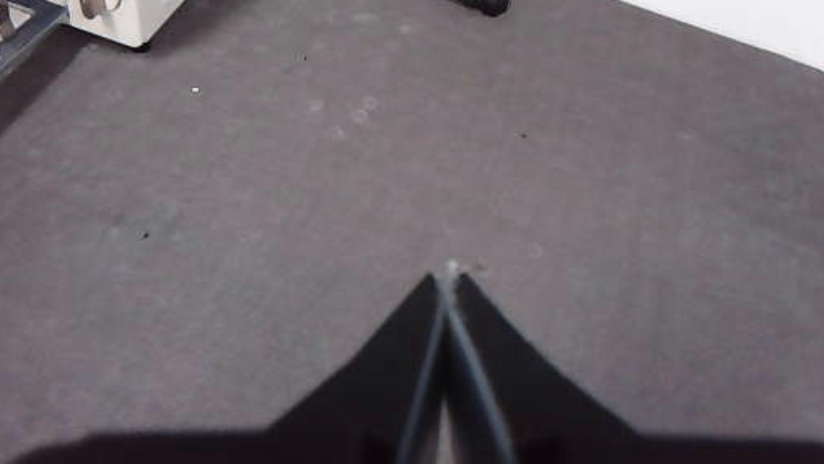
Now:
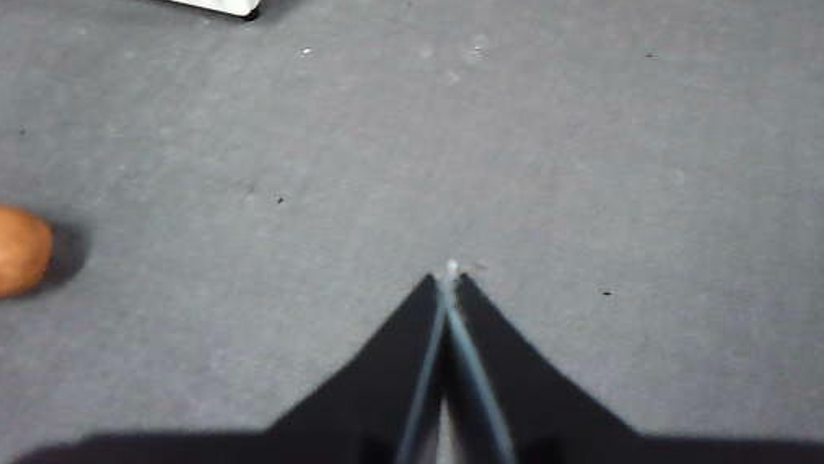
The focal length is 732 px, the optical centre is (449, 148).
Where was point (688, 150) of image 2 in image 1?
[548, 227]
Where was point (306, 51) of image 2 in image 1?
[195, 89]
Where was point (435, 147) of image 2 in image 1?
[312, 199]
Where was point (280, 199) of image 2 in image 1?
[146, 234]
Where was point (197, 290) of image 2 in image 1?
[44, 319]
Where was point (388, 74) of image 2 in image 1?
[275, 122]
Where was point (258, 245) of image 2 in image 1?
[116, 278]
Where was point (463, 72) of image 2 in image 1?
[349, 130]
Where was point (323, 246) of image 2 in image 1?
[184, 286]
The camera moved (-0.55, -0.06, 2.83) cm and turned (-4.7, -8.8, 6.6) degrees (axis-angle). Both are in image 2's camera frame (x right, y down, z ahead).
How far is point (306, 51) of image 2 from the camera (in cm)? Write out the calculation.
Match in image 1: (195, 89)
Lens distortion: small
Without the rotation = (195, 89) rotated by (4.7, 8.8, -6.6) degrees = (306, 54)
Parallax in y = 54 - 51 = 3 px, too small to triangulate
Depth ≈ 64.9 cm
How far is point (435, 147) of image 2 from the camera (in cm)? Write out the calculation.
Match in image 1: (312, 199)
Lens distortion: small
Without the rotation = (312, 199) rotated by (4.7, 8.8, -6.6) degrees = (429, 147)
Parallax in x = 429 - 435 = -6 px, too small to triangulate
Depth ≈ 59.1 cm
